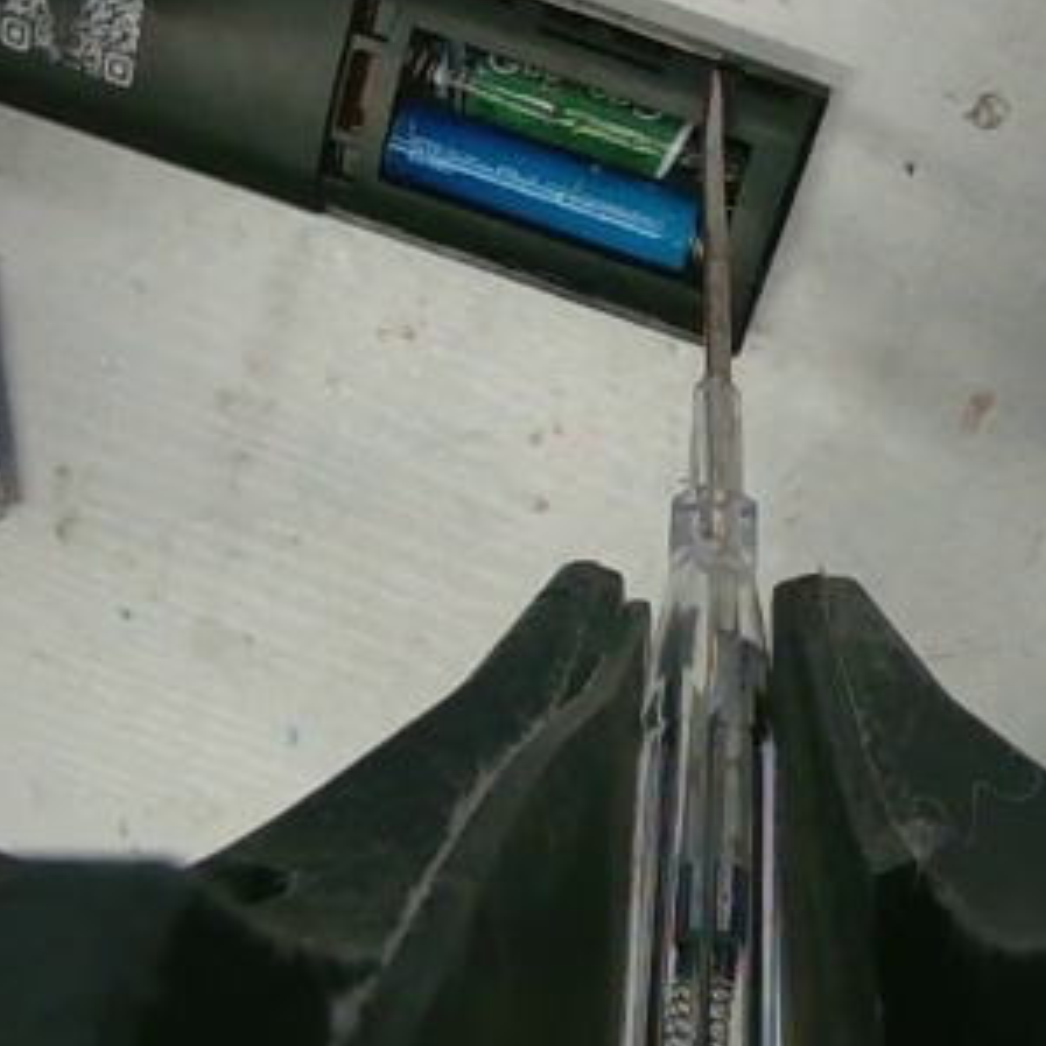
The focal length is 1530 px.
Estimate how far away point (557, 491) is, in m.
0.233
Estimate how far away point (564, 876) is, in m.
0.077
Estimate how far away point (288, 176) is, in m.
0.205
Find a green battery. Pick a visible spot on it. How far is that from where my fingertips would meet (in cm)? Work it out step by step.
Where the fingertips would meet: at (703, 589), depth ≈ 14.9 cm
Green battery: at (491, 89), depth ≈ 19.8 cm
Ahead = object depth - fingertip depth = 19.8 - 14.9 = 4.9 cm
Right of the fingertips ≈ -2.9 cm
Down from the fingertips ≈ -5.9 cm
Straight-line distance = √(ahead² + right² + down²) = √(4.9² + (-2.9)² + (-5.9)²) = 8.2 cm
